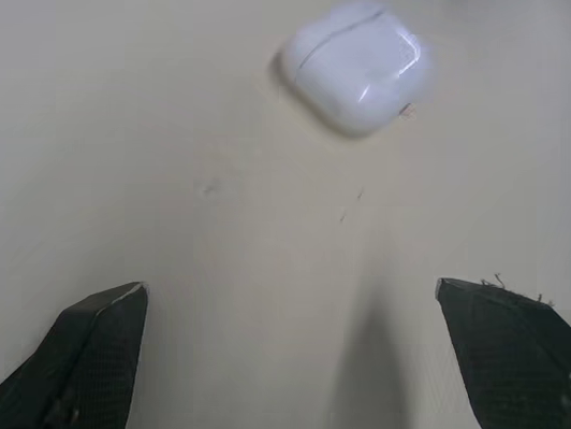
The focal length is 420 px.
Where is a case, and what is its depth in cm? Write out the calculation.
Location: (352, 66)
Edge pixels: (313, 22), (402, 111)
Size in pixels = √((402 - 313)² + (111 - 22)²) = 126 px
Actual size ≈ 4.7 cm
Distance = focal length · actual size / size in pixels = 420 · 4.7 / 126 = 15.7 cm
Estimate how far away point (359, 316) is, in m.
0.12
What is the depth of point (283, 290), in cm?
12.0
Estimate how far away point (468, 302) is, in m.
0.09
